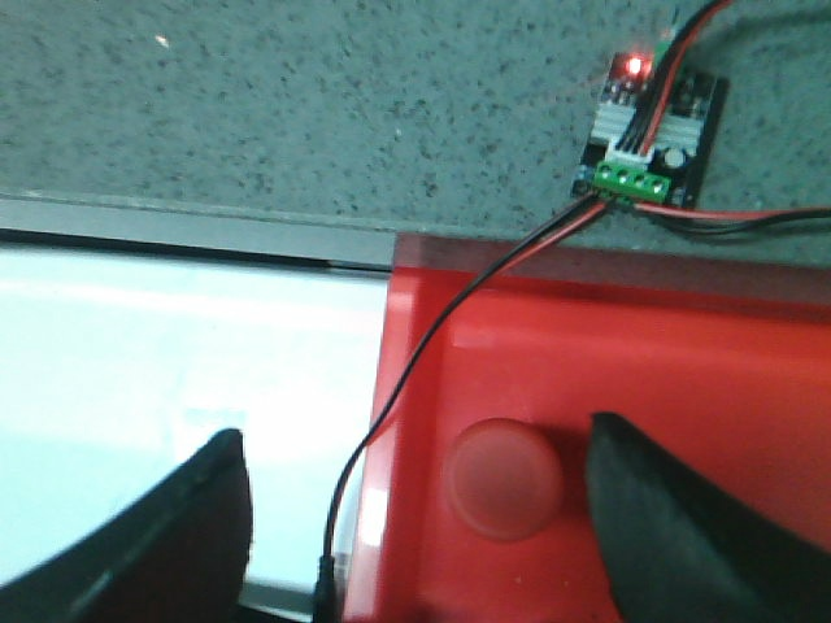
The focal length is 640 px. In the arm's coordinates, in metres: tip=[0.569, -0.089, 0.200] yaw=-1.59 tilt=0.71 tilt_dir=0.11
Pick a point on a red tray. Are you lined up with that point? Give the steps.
Red tray: pixel (714, 360)
Where the gripper would land if lowered straight down: (461, 494)
Error right in the picture ≈ 0.103 m
Error up in the picture ≈ 0.054 m
Picture right, in the arm's axes = (cos(yaw), sin(yaw)) = (cos(-1.59), sin(-1.59)) = (-0.019, -1.000)
Picture up, in the arm's axes = (-sin(yaw), cos(yaw)) = (1.000, -0.019)
Move = error right × picture right + error up × picture up = 0.103 × (-0.019, -1.000) + 0.054 × (1.000, -0.019) = (0.052, -0.104) m
Goal = tip + move = (0.569, -0.089) + (0.052, -0.104) = (0.621, -0.193) m
Distance to move = √(0.052² + (-0.104)²) = 0.116 m
Lined up (within 0.02 m)? 0.116 ≥ 0.02, so no
